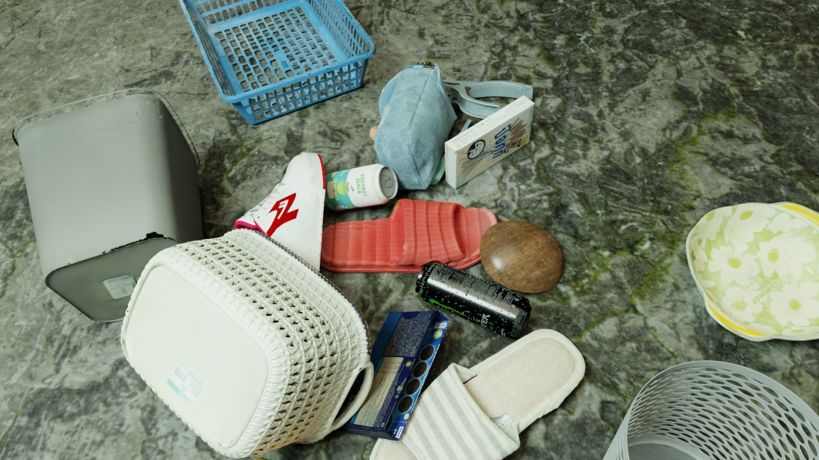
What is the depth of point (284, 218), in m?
0.72
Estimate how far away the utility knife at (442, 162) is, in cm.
89.2
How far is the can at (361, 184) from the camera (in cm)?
80.9
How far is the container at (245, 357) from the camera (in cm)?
60.9
